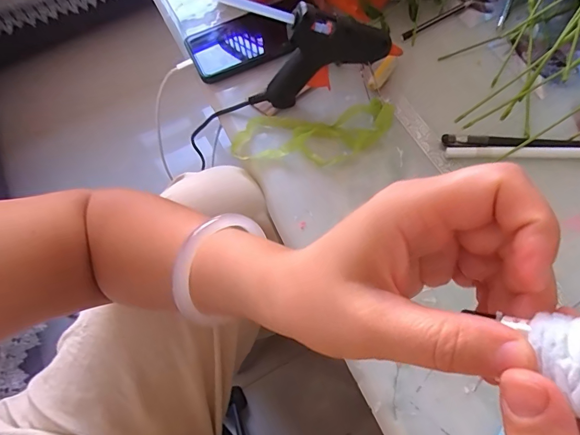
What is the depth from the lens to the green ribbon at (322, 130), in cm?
37.9
